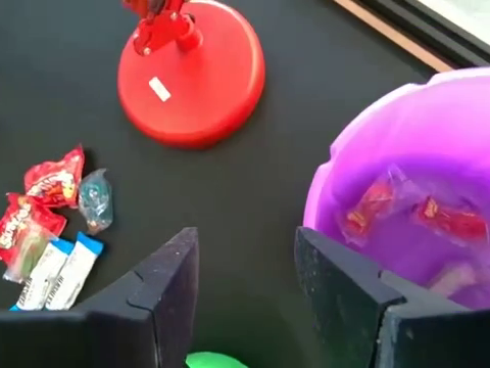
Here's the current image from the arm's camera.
- Gripper shoves the red candy at (52, 179) sideways, camera view: which way does it go, right or left?
= left
- Sweeping left in the camera image, does the gripper travel away from or toward the red candy at (52, 179)?
= toward
